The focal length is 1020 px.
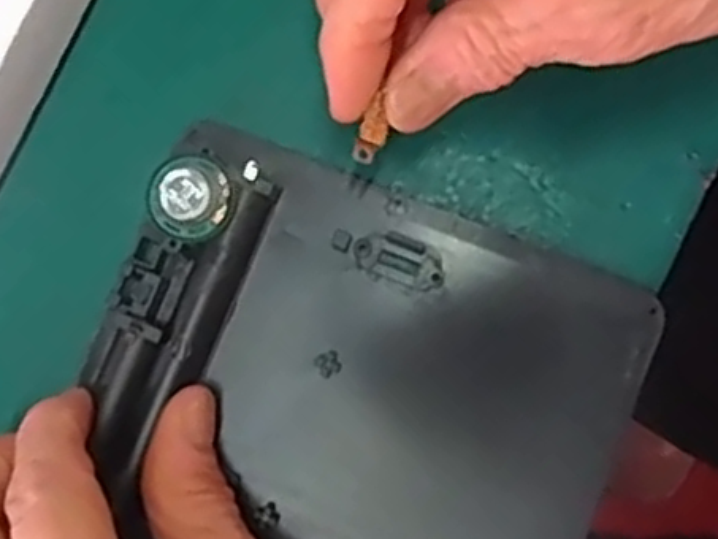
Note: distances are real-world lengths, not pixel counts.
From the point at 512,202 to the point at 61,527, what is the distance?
13.5 centimetres

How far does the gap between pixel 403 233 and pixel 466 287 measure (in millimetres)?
21

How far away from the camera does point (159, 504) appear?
0.235 metres

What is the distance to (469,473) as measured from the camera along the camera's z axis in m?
0.261

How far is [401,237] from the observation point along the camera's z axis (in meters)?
0.264

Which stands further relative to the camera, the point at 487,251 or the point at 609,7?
the point at 487,251

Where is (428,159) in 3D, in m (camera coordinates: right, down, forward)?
(0.018, -0.029, 0.264)

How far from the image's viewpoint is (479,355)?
0.262 meters

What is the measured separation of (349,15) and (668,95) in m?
0.094

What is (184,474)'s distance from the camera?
0.237 meters

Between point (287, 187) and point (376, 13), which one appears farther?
point (287, 187)

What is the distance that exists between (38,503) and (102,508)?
0.52 inches

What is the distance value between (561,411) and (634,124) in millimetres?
76

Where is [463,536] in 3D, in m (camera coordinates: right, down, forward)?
(0.026, 0.067, 0.259)

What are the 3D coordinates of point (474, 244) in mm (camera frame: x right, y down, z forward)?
(29, -6, 262)

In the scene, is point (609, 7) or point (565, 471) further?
point (565, 471)

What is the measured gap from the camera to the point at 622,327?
0.851ft

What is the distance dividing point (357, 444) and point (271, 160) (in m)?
0.077

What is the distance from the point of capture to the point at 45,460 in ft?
0.707

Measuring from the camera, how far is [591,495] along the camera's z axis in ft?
0.849

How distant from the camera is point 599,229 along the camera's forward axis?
263 mm
